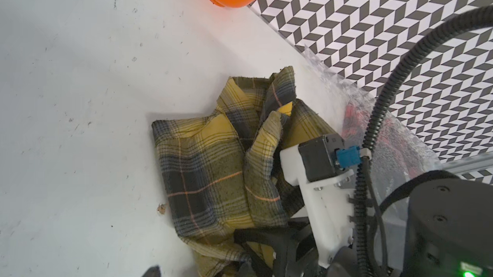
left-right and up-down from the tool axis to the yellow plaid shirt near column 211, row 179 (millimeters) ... left 10 and down 92
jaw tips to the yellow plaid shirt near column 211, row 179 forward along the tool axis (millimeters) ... 152
